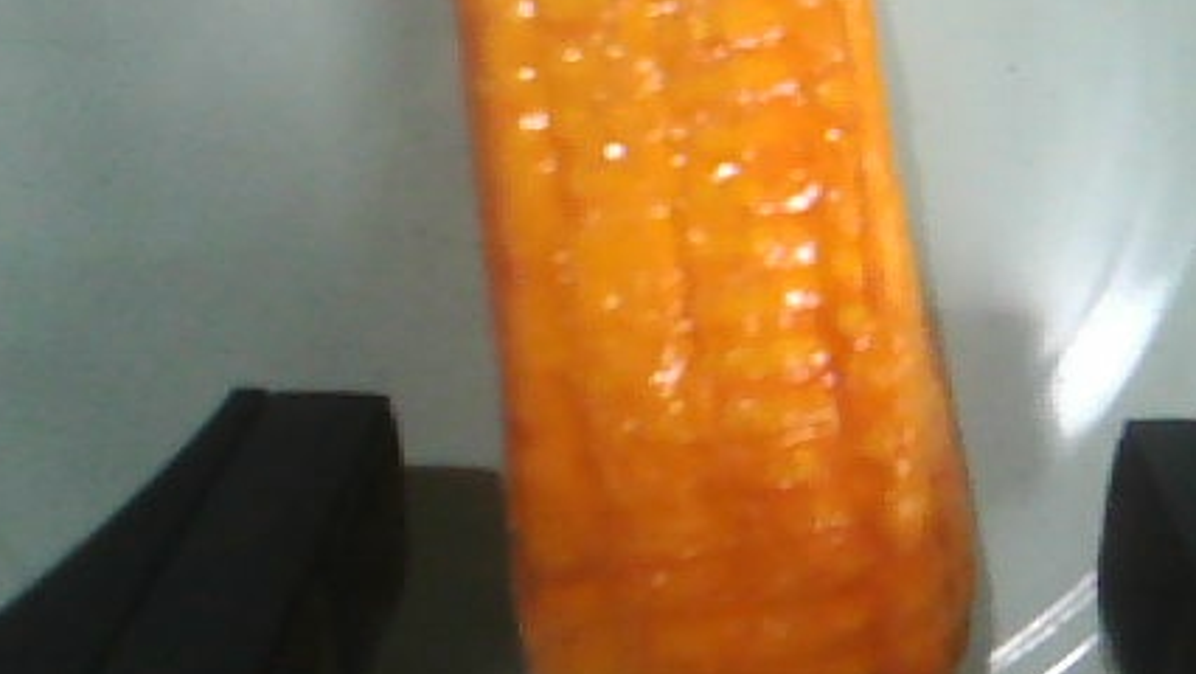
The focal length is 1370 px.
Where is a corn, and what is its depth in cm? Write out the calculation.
Position in the image: (742, 495)
Opposite edges: (484, 214), (894, 167)
Apparent size = √((894 - 484)² + (214 - 167)²) = 413 px
True size ≈ 3.3 cm
Distance from the camera = focal length × true size / apparent size = 1370 × 3.3 / 413 = 10.9 cm
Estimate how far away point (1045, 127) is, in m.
0.150
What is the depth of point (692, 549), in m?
0.106
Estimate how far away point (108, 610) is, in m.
0.082
